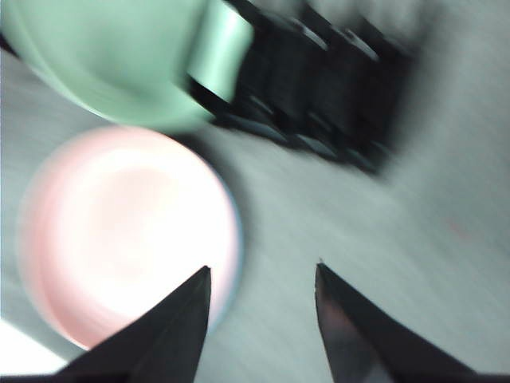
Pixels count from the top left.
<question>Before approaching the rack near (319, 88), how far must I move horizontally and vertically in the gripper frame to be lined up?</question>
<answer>5.0 cm to the right, then 4.2 cm up</answer>
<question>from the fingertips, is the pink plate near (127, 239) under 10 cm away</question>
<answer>No</answer>
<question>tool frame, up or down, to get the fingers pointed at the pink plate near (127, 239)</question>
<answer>Down</answer>
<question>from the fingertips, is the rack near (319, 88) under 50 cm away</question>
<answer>Yes</answer>
